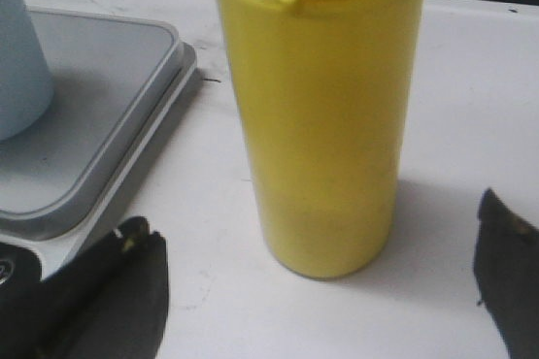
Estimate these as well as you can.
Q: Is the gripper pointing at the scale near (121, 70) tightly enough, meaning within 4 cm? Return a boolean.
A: False
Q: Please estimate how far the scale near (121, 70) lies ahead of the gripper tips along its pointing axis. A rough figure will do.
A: 16 cm
